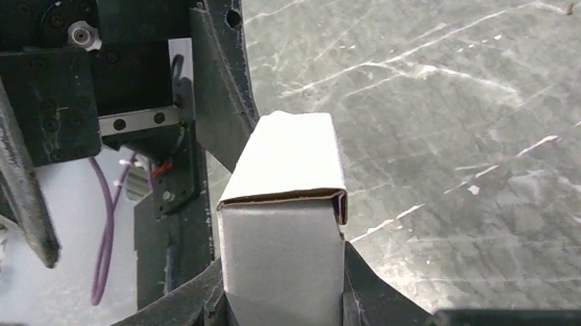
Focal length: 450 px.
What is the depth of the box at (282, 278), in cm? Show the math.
True span: about 2.5 cm
Edge pixels: (224, 278), (342, 278)
Span in the image = 342 - 224 = 118 px
Depth = focal length * true span / span in the image = 450 * 2.5 / 118 = 9.5 cm
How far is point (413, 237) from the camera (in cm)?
33.4
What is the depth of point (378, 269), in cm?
34.2
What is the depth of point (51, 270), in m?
0.66
